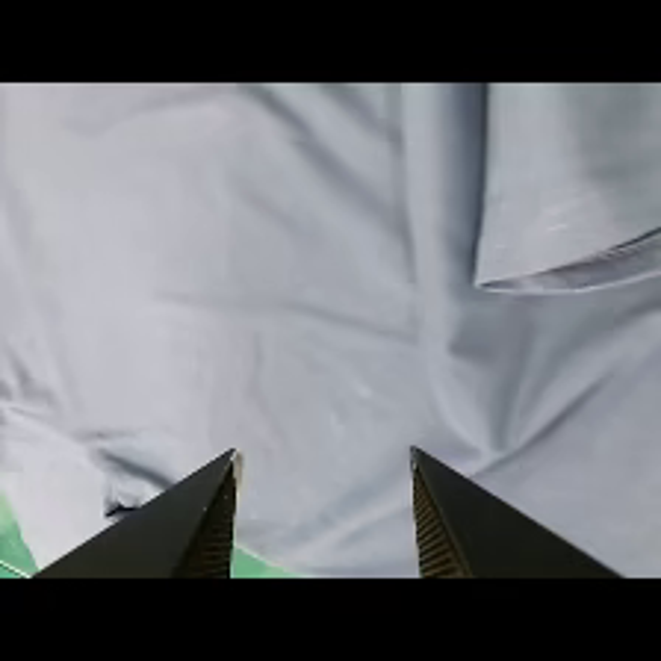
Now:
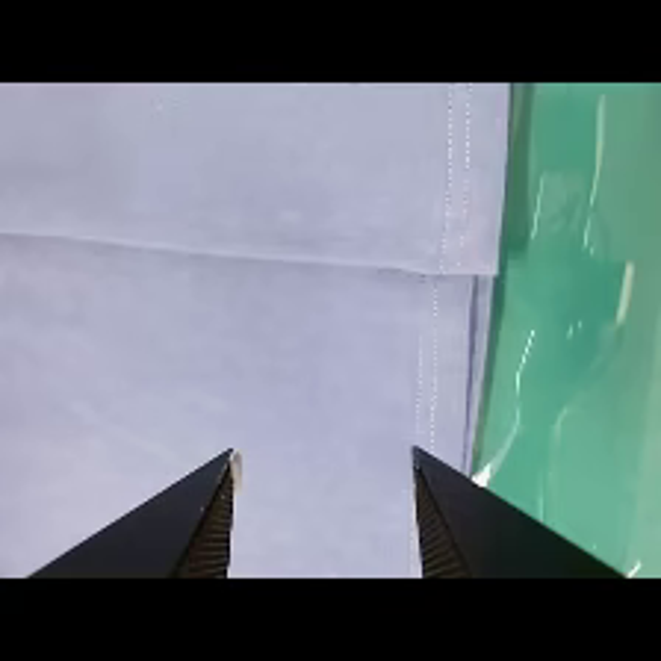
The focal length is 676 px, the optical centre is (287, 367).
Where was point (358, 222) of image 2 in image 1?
out of view
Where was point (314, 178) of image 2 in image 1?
out of view
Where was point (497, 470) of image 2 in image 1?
out of view
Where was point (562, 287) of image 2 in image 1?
out of view
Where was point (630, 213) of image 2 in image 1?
out of view
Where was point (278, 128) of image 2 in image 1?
out of view
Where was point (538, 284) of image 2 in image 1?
out of view
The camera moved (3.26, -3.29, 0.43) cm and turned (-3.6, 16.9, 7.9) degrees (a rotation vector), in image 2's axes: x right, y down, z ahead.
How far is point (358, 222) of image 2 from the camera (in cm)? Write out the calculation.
In image 1: out of view, so can't triangulate
Depth by eye ≈ 29.3 cm
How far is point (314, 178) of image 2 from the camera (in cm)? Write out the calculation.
In image 1: out of view, so can't triangulate
Depth by eye ≈ 29.2 cm
